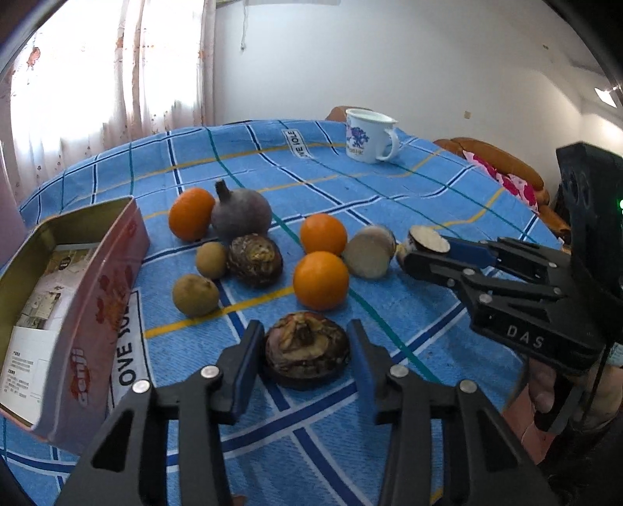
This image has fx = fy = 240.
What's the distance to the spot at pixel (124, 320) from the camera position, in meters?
It's 0.126 meters away.

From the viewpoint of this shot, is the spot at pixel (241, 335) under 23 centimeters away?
yes

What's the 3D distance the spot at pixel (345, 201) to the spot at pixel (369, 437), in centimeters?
Roughly 23.4 centimeters in a straight line.

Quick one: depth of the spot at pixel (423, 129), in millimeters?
Close to 2107 millimeters.

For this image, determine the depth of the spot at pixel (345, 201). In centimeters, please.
Around 26.3 centimeters.

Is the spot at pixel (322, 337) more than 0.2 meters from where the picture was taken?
no

